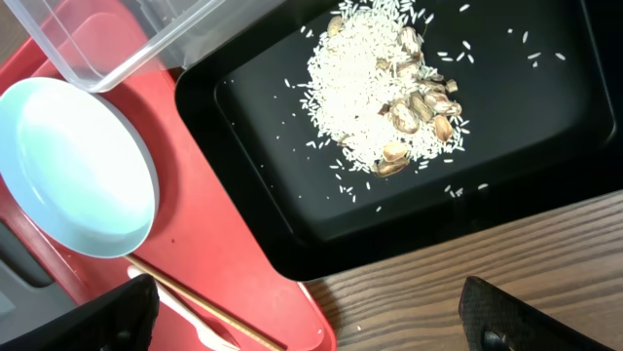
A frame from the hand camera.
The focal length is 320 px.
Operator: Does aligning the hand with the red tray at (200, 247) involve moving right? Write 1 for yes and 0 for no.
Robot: 0
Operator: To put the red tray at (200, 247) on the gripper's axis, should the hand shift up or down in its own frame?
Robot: down
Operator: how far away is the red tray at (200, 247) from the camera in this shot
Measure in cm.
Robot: 32.5 centimeters
